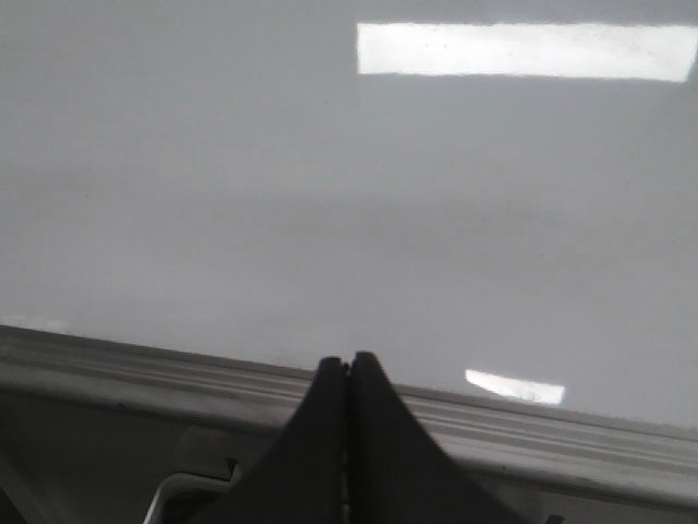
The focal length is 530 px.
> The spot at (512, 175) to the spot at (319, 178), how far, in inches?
roughly 3.1 inches
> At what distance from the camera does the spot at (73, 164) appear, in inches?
That's 9.4 inches.
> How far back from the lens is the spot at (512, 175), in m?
Roughly 0.218 metres.
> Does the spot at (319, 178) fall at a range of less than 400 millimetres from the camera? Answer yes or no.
Yes
